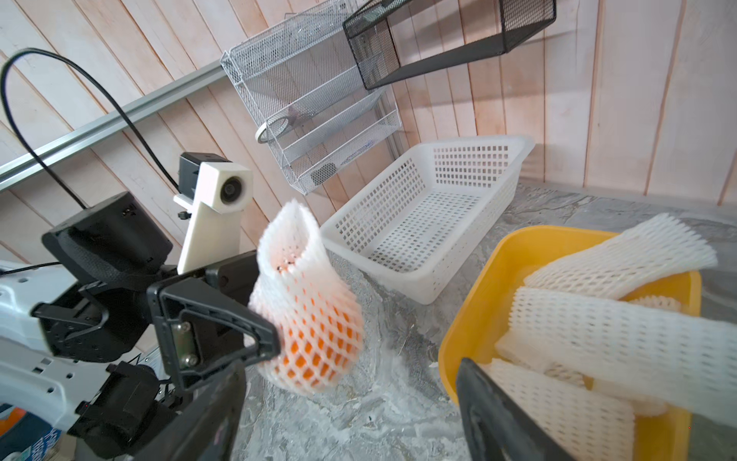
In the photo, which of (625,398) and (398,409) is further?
(398,409)

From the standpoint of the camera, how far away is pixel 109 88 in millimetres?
525

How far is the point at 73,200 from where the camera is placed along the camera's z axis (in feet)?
1.73

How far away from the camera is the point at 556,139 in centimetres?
46.9

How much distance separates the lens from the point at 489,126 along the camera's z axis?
56.6 centimetres

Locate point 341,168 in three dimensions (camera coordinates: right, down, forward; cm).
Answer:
(-3.1, -13.9, 64.7)

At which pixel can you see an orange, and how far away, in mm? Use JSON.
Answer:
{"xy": [314, 350], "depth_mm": 146}

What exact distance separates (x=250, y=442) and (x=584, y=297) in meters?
0.44

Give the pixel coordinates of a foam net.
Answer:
[303,275]

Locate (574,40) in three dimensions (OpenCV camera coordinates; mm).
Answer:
(328, -257, 380)

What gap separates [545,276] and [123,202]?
0.41 m

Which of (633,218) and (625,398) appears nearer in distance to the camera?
(625,398)

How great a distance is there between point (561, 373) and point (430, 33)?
1.962ft

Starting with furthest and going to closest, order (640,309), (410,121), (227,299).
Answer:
(410,121)
(640,309)
(227,299)

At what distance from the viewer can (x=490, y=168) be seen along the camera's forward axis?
1.684 ft

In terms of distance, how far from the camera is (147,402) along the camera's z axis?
1.148ft

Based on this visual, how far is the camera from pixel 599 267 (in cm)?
25.7

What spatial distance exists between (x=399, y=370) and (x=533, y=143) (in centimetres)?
39.6

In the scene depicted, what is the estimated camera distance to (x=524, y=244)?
34.9cm
